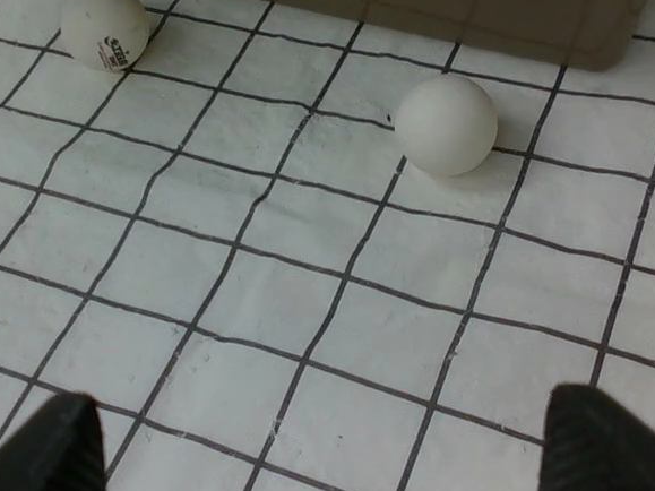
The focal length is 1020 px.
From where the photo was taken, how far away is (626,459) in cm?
9.7

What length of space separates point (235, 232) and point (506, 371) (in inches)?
4.77

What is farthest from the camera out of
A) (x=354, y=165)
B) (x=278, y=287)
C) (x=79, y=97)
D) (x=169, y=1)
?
(x=169, y=1)

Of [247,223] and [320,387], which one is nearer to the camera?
[320,387]

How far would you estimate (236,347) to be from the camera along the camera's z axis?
0.379 m

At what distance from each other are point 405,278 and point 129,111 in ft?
0.521

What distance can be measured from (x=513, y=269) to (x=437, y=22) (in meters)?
0.127

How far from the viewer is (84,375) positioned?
0.381 m

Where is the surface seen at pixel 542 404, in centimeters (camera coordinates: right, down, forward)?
(7.2, 5.3, 34.9)

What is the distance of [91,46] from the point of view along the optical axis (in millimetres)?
454

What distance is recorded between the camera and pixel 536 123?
0.425 meters

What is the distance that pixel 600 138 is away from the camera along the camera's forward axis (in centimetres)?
41.6

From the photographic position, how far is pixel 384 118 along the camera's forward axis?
438mm

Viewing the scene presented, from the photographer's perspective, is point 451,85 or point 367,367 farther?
point 451,85

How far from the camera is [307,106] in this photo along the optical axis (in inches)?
17.65

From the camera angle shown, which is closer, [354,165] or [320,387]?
[320,387]

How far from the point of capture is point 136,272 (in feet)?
1.332

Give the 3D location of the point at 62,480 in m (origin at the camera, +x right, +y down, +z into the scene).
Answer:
(-0.026, 0.023, 0.101)

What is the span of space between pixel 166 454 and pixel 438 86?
0.561ft

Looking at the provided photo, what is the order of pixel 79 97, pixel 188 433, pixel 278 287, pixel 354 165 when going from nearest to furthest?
pixel 188 433 < pixel 278 287 < pixel 354 165 < pixel 79 97

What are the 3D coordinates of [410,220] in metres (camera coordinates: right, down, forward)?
(0.032, -0.010, 0.403)

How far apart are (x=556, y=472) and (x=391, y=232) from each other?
0.290m

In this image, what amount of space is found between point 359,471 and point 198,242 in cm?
11.9
